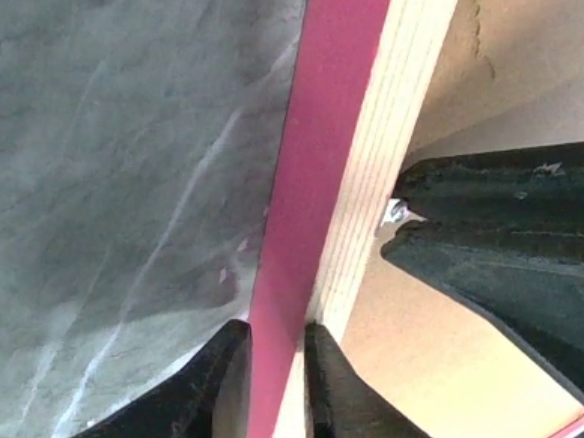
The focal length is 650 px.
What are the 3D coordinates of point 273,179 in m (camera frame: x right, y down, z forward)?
(-0.004, -0.008, 0.138)

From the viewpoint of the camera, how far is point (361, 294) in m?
0.172

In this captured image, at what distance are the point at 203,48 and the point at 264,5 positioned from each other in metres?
0.012

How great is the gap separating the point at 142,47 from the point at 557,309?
0.093 m

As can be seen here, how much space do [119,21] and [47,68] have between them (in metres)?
0.012

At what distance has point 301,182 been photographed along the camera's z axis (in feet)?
0.422

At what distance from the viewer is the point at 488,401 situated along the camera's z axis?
0.305 meters

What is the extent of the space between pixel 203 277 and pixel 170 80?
5.2 cm

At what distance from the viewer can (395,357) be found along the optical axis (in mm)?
210

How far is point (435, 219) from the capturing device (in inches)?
5.51

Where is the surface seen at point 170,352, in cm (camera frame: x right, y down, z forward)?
(-2.9, 3.3, 15.7)

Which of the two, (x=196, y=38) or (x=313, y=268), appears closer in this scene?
(x=196, y=38)

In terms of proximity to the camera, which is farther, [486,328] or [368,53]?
[486,328]

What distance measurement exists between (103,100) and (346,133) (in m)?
0.040

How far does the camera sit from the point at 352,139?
112 millimetres

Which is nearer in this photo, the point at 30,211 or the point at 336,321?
the point at 30,211

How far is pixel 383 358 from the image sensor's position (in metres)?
0.207

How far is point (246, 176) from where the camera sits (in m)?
0.132

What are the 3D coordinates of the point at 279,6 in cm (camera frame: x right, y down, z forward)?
(-0.2, -3.5, 11.1)

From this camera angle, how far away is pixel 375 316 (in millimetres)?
185

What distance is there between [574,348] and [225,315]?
81 mm

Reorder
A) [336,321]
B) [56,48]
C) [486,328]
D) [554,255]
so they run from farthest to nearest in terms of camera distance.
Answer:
[486,328] > [336,321] > [554,255] > [56,48]

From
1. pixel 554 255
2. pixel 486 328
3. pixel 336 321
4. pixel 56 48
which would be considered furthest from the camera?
pixel 486 328
